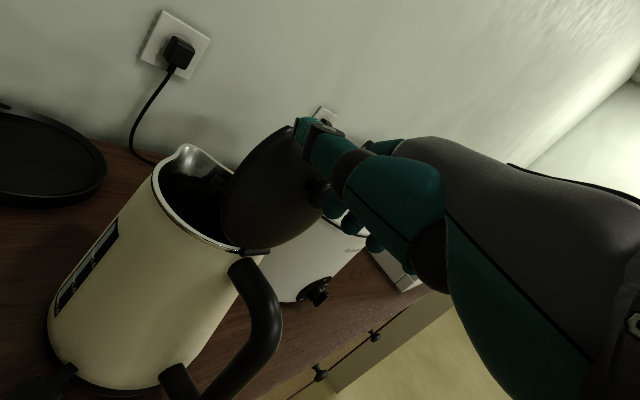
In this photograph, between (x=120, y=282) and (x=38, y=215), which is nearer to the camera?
(x=120, y=282)

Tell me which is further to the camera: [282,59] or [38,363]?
[282,59]

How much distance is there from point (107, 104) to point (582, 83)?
2.83 m

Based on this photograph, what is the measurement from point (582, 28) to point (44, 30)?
1.97 metres

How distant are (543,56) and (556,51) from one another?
0.372ft

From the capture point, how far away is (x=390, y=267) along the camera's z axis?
2.830 feet

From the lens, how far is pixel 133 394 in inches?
11.41

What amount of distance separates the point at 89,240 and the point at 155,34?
31.5 centimetres

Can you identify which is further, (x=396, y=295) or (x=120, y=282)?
(x=396, y=295)

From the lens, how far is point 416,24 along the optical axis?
78.2 cm

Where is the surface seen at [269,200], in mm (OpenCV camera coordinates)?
(-34, 0, 204)

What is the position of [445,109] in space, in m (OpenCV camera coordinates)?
(0.505, -0.364, 1.233)

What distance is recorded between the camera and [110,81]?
19.11 inches

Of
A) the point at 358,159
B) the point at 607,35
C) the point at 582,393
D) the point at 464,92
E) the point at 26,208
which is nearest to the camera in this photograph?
the point at 582,393

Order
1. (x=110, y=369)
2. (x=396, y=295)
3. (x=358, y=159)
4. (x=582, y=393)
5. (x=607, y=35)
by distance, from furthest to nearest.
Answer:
(x=607, y=35), (x=396, y=295), (x=110, y=369), (x=358, y=159), (x=582, y=393)

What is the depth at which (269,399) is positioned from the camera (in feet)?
2.13

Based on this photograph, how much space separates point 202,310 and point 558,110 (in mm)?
2940

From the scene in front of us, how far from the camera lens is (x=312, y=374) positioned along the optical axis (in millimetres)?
867

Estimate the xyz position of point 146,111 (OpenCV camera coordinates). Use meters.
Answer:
(-0.313, -0.160, 0.553)

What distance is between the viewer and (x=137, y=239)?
232 mm

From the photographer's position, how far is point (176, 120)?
599 mm

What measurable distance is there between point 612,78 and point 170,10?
3534 mm

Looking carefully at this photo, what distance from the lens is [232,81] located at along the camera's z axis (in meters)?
0.61
